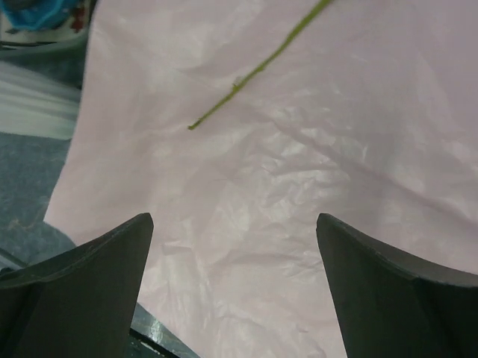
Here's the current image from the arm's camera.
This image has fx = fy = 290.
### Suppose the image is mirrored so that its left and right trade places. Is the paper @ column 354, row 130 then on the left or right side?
left

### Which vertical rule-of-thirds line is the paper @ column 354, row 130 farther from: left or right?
left

